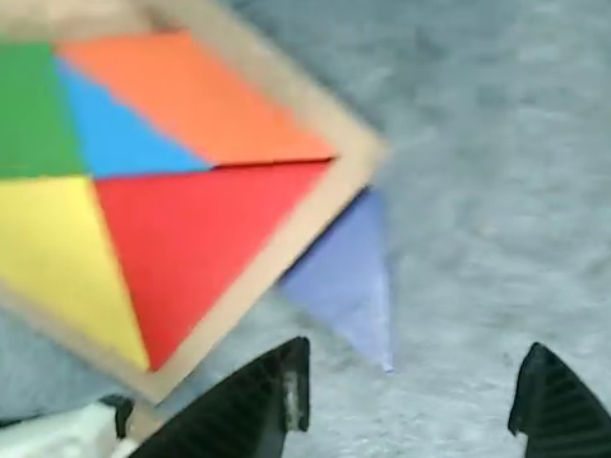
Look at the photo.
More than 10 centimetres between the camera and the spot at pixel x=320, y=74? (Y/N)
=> Y
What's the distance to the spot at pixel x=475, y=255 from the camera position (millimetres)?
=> 172 millimetres from the camera.
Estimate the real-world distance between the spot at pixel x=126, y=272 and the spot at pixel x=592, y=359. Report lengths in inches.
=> Roughly 5.9 inches.
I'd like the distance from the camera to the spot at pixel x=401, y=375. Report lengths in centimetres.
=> Its depth is about 19.4 centimetres.
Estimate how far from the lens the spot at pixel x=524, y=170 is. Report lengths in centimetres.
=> Around 15.9 centimetres.
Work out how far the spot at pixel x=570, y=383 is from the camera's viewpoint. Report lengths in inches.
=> It's about 4.0 inches away.
